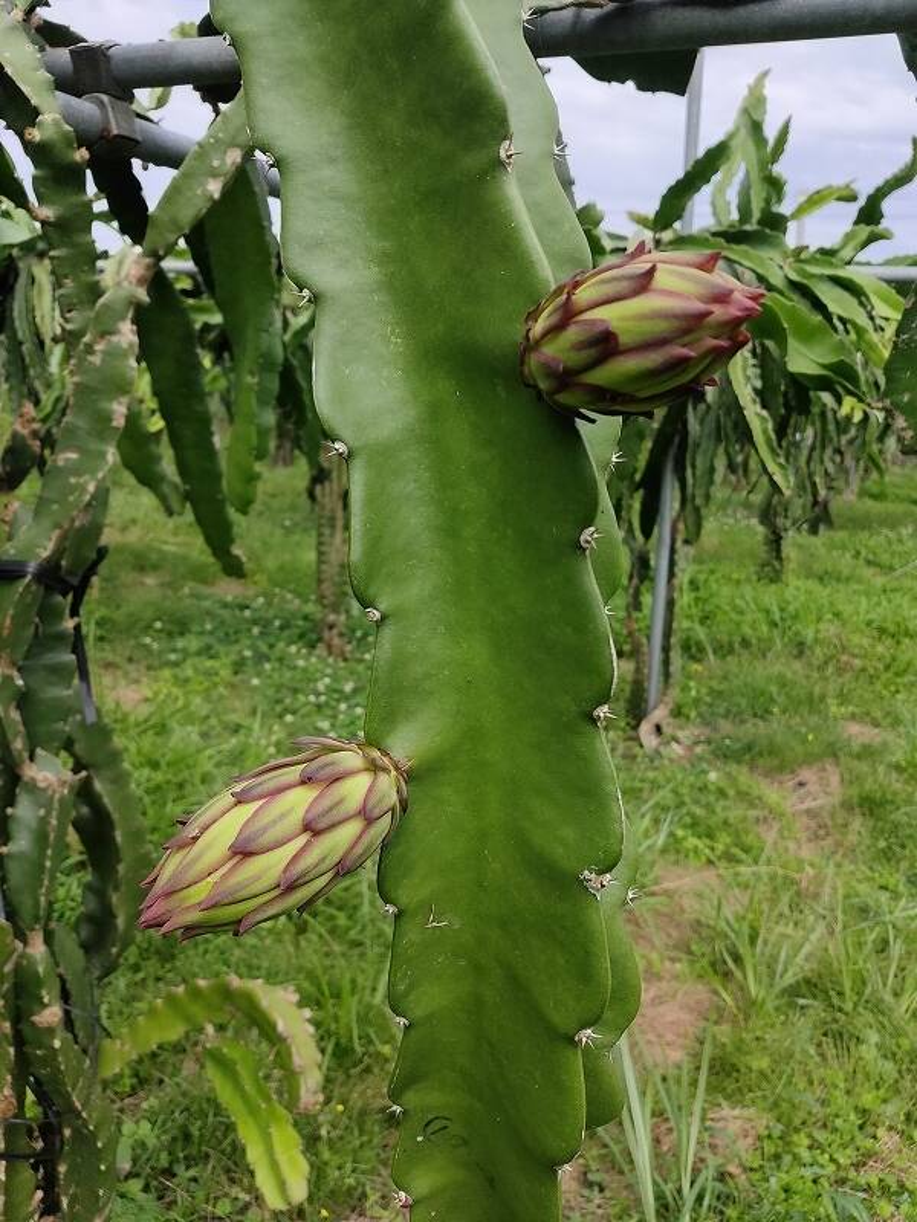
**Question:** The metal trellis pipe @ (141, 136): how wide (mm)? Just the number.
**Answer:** 37

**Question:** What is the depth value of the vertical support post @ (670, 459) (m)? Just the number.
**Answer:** 3.399

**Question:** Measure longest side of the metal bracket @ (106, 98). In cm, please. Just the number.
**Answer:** 11.4

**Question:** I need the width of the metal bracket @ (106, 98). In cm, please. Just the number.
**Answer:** 4.3

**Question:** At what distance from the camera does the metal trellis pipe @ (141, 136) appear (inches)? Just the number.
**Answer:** 63.5

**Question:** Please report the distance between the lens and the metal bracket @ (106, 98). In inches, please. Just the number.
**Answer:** 60.3

